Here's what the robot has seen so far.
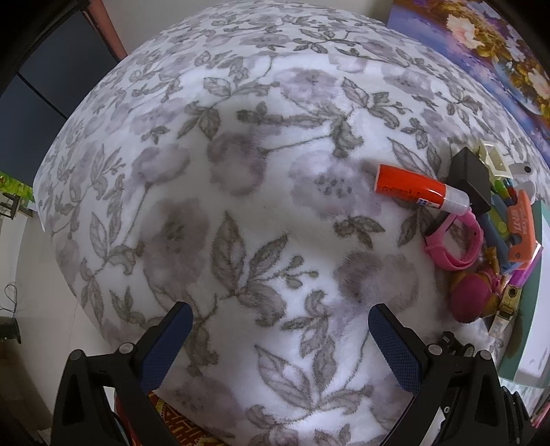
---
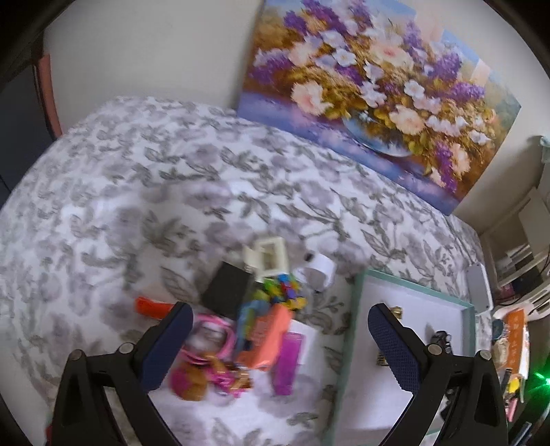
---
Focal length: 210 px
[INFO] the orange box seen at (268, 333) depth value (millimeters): 173
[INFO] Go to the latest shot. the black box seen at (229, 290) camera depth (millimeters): 206
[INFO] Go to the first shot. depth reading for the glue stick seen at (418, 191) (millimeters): 115
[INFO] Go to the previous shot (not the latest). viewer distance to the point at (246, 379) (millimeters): 121
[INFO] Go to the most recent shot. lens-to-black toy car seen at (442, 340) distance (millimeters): 218
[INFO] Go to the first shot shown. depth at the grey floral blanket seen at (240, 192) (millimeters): 147
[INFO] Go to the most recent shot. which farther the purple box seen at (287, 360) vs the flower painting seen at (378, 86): flower painting
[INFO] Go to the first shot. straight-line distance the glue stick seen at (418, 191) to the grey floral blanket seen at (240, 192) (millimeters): 123
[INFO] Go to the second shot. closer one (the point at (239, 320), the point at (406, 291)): point at (239, 320)
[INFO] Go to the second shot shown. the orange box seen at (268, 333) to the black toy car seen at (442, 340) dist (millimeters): 265
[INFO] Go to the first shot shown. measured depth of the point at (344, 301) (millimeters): 129
